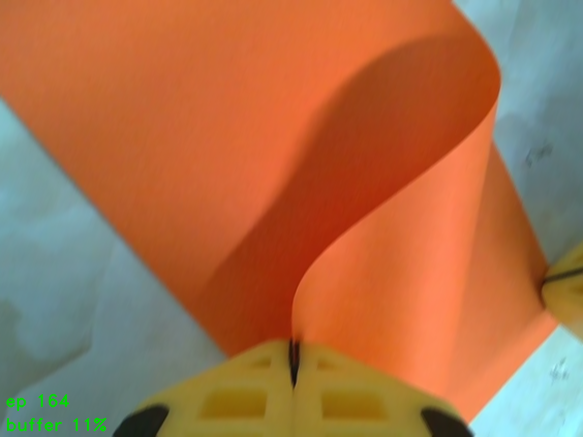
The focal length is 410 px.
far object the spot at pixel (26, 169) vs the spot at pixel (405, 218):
spot at pixel (405, 218)
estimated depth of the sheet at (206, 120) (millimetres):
91
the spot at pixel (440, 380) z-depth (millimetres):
125
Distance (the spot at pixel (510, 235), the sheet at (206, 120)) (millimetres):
101
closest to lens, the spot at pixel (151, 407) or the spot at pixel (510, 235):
spot at pixel (151, 407)
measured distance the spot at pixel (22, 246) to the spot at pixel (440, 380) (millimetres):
118
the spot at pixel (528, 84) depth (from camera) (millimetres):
126
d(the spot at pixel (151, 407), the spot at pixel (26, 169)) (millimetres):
52
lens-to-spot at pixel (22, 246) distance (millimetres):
81
